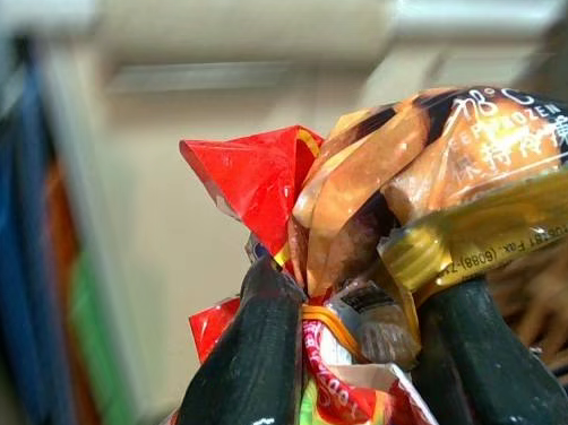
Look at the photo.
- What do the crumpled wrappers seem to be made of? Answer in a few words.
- Thin, shiny plastic film
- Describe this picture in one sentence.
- Two dark gripper fingers are holding a bunch of crumpled, colorful food packaging in front of a blurry pale background.
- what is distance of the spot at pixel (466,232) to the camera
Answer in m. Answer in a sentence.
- I'd say 0.069 metres.
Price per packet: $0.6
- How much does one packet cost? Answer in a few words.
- $0.6 per packet
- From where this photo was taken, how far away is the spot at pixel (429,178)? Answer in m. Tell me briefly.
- Close to 0.073 metres.
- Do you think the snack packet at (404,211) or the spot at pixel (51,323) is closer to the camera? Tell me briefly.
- the snack packet at (404,211)
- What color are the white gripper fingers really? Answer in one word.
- Black
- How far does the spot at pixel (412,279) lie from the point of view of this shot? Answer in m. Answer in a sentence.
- The camera is 0.072 metres from the spot at pixel (412,279).
